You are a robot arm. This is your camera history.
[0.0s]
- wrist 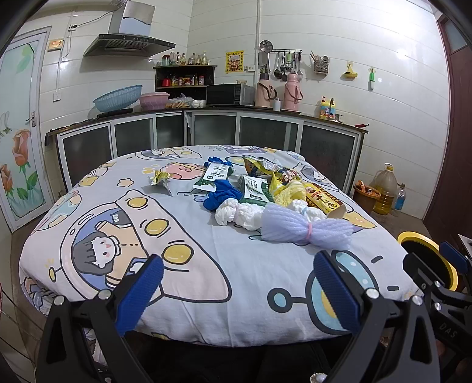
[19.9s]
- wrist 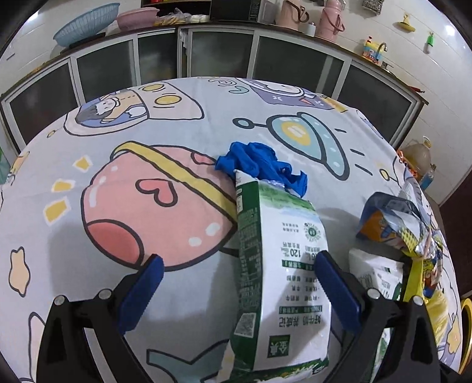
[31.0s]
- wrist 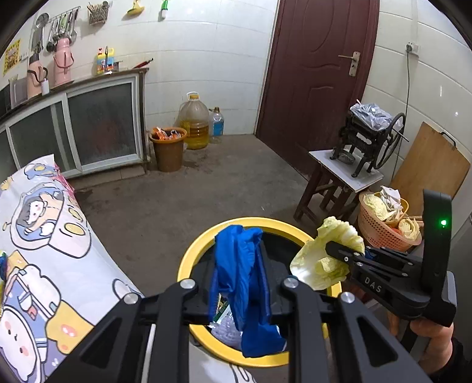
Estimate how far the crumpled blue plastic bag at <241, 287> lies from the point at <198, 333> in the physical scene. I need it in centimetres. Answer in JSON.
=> {"estimate_cm": 16.9}
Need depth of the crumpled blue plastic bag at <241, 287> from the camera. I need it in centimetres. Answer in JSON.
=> {"estimate_cm": 8.6}
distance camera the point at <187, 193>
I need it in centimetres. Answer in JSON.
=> {"estimate_cm": 113.8}
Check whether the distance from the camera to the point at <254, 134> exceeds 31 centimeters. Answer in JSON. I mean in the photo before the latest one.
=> {"estimate": false}
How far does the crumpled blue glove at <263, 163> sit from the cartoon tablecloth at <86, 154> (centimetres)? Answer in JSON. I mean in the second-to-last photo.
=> {"estimate_cm": 21.9}
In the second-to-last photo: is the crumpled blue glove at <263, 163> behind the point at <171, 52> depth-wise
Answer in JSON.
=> {"estimate": false}
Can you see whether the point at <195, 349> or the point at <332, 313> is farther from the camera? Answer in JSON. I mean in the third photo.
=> {"estimate": "point at <195, 349>"}
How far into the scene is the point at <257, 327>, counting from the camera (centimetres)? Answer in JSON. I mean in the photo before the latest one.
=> {"estimate_cm": 7.7}
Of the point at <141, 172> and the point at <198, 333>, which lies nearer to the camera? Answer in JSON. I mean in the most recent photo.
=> {"estimate": "point at <198, 333>"}
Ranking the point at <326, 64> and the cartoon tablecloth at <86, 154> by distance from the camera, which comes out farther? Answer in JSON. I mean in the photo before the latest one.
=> {"estimate": "point at <326, 64>"}
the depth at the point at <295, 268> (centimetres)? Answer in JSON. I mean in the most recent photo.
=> {"estimate_cm": 21.1}
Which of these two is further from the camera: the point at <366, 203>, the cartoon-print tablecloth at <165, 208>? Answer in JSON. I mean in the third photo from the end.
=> {"estimate": "point at <366, 203>"}
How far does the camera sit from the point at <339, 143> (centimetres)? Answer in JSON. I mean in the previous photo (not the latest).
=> {"estimate_cm": 26.8}
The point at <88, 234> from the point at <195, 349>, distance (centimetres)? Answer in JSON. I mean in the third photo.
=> {"estimate_cm": 28.5}
